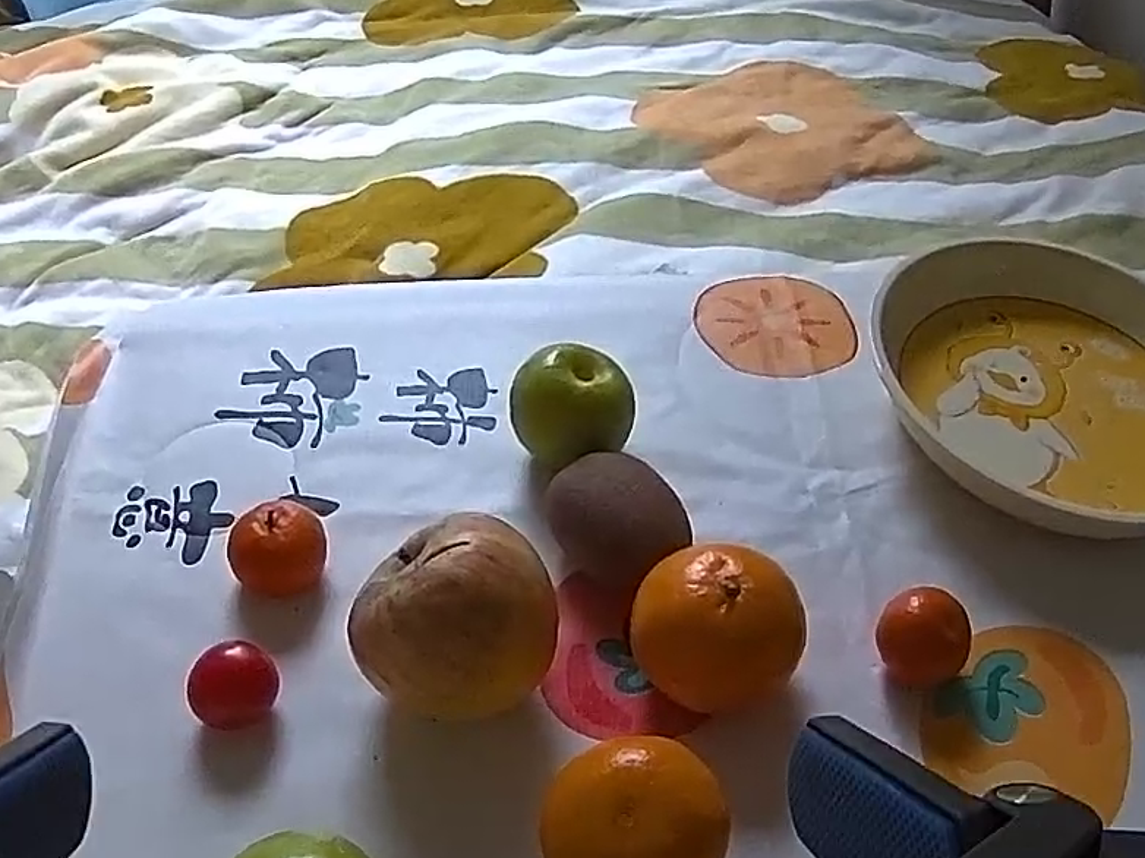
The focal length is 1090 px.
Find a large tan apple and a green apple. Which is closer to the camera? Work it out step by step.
Large tan apple: pixel (454, 615), depth ~ 34.1 cm
Green apple: pixel (571, 400), depth ~ 43.9 cm
Compare the depths: 34.1 < 43.9
Closer: large tan apple
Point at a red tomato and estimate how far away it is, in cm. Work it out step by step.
Location: (232, 681)
Edges: (186, 701), (278, 670)
Apparent span = sqrt((278 - 186)**2 + (701 - 670)**2) = 97 px
Physical span ~ 3.5 cm
Depth = focal length * physical span / apparent span = 1090 * 3.5 / 97 = 39.3 cm
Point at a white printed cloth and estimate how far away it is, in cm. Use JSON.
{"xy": [751, 437], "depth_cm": 47.3}
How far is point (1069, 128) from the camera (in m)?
0.968
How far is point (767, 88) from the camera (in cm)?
106.2
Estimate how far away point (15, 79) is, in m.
1.189
